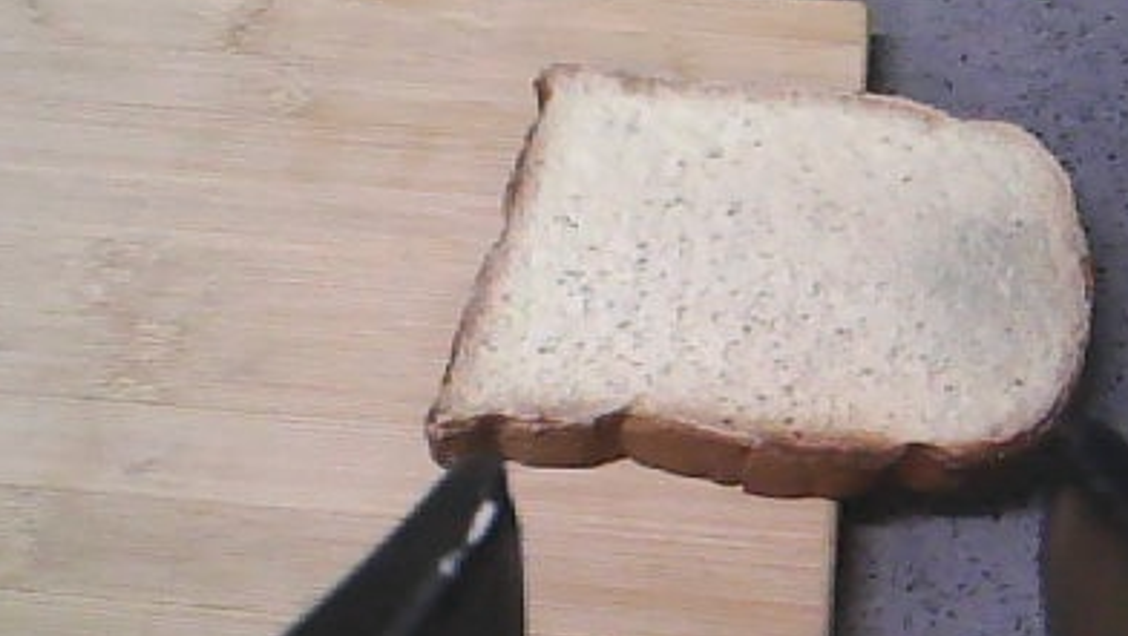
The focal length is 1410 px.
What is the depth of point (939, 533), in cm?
31.6
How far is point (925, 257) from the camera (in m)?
0.33
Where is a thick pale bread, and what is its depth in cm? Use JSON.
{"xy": [758, 292], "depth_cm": 31.9}
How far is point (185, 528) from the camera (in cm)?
29.6
